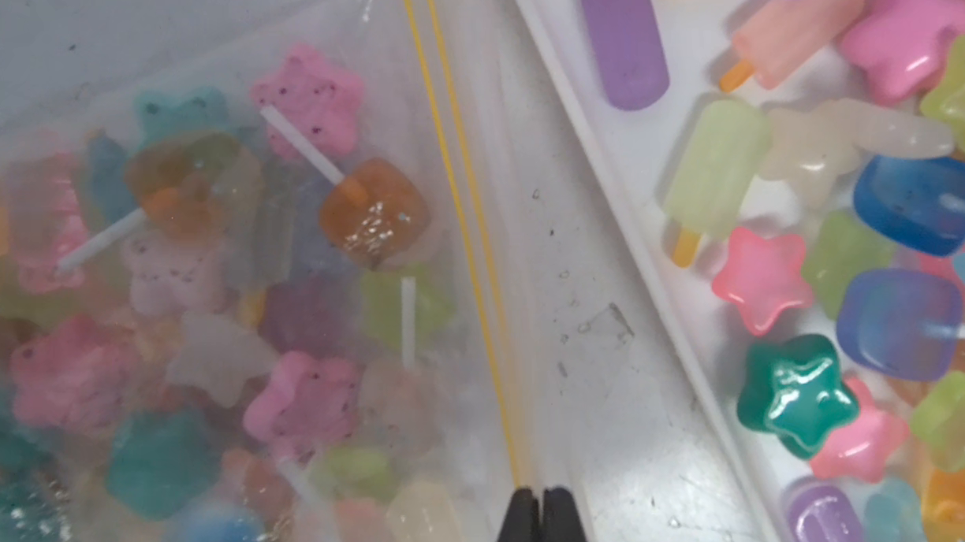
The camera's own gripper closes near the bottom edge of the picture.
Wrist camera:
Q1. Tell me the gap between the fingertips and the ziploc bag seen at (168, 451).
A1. The fingertips are 8.7 centimetres from the ziploc bag.

